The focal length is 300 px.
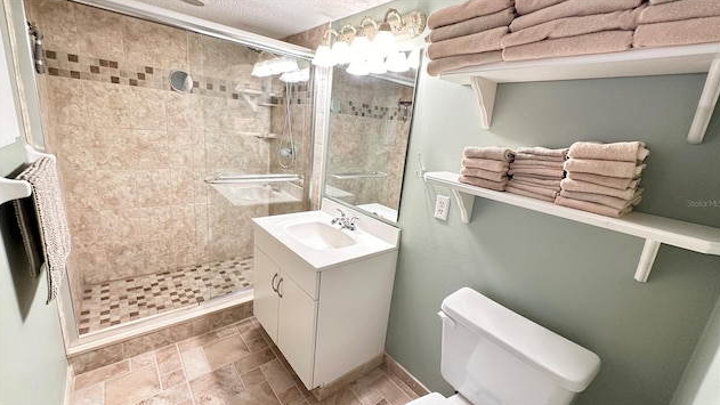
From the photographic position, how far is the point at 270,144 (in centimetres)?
267

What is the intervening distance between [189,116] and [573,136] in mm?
2568

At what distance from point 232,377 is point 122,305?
1116mm

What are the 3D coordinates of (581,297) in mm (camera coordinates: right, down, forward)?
(775, 332, 1038)

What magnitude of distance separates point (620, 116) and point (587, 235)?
1.28ft

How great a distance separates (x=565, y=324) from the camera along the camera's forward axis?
1083 mm

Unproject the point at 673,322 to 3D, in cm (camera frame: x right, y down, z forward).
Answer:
(91, 35, 86)

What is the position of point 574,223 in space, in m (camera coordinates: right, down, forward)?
(0.75, 0.07, 1.03)

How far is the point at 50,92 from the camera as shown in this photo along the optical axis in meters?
1.89

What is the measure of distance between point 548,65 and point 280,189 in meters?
2.17

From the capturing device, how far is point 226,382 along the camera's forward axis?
5.38ft

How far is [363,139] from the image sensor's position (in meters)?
1.91

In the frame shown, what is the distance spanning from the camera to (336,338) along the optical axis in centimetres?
152

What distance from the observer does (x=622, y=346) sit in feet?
3.14

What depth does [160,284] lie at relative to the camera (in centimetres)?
242

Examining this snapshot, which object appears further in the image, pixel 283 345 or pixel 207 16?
pixel 207 16

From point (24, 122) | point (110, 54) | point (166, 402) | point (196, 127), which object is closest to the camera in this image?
point (24, 122)

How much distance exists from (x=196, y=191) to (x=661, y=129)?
284cm

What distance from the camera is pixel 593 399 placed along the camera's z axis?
1.02m

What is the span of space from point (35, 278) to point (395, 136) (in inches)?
62.5

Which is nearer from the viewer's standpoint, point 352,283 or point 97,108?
point 352,283

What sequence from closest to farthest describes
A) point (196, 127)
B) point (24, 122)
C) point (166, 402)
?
point (24, 122) < point (166, 402) < point (196, 127)

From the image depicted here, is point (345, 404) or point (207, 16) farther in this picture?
point (207, 16)
